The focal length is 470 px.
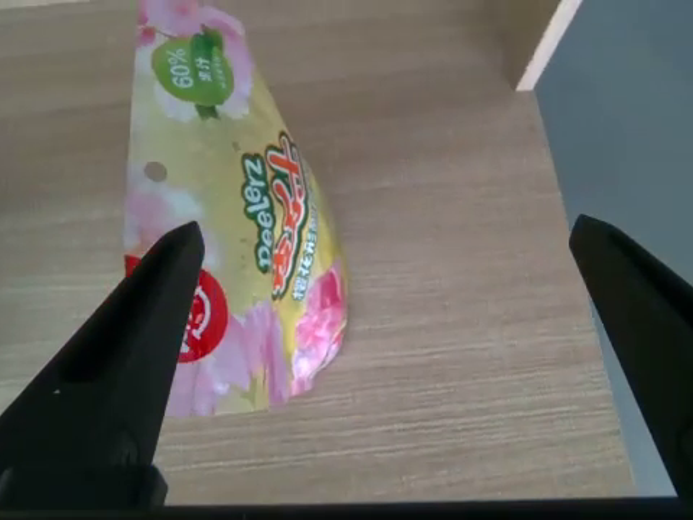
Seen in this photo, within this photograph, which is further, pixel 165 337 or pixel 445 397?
pixel 445 397

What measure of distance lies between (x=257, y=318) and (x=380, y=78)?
295 millimetres

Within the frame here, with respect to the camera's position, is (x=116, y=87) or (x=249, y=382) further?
(x=116, y=87)

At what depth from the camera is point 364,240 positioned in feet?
1.208

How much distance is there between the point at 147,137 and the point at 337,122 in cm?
24.3

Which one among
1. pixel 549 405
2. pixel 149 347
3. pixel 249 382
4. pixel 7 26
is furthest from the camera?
pixel 7 26

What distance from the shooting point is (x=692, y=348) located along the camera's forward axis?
8.0cm

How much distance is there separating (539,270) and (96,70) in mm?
410

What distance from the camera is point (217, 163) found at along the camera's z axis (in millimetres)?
183

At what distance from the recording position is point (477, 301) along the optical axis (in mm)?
355

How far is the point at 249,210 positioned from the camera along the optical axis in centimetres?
18.8

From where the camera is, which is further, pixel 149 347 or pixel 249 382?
pixel 249 382

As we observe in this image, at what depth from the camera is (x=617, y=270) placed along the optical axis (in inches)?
4.03

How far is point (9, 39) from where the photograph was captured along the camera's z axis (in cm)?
41.8

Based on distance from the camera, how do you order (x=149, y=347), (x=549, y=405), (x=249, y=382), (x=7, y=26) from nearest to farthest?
(x=149, y=347)
(x=249, y=382)
(x=549, y=405)
(x=7, y=26)

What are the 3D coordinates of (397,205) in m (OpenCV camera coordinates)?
(0.042, -0.044, 0.377)

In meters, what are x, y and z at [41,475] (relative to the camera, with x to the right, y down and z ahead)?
(-0.041, 0.029, 0.063)

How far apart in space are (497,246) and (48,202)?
0.359m

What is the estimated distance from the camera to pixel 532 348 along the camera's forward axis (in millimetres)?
345

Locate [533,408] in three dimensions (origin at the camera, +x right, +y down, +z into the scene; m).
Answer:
(0.134, 0.105, 0.334)

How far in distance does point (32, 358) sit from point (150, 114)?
262 mm

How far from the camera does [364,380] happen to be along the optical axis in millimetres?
339

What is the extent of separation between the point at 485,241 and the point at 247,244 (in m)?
0.237
